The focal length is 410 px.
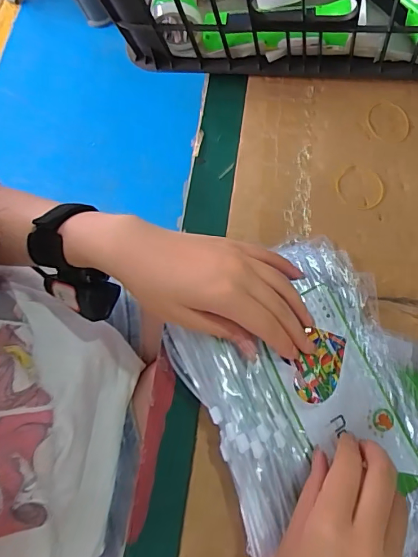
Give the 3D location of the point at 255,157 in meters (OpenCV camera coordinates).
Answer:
(0.048, -0.125, 0.401)

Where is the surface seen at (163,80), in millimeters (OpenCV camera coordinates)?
(-132, -587, 1161)

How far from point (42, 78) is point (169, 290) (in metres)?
1.288

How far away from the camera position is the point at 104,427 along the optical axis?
1.582 feet

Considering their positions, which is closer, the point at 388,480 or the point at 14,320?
the point at 388,480

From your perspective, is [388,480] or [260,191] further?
[260,191]

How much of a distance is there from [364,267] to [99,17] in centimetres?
133.5

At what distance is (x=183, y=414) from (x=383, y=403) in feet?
0.541

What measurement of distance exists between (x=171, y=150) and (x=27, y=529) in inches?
39.39

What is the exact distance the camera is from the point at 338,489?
0.923ft

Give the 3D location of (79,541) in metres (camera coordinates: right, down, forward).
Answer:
(-0.106, 0.223, 0.455)

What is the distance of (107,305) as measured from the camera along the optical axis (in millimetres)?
394

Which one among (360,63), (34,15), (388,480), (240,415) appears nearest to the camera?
(388,480)

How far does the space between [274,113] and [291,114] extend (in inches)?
0.74

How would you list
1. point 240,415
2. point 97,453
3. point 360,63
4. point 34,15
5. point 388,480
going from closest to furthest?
point 388,480, point 240,415, point 360,63, point 97,453, point 34,15

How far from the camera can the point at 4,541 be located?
1.172 ft

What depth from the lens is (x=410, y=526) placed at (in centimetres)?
33.2

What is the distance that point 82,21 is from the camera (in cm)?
129.6

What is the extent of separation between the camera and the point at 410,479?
1.105 ft

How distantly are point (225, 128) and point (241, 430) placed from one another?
0.908 feet

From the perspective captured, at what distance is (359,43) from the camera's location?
1.138 ft

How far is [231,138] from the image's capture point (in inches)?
16.25

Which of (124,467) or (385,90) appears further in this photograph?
(124,467)
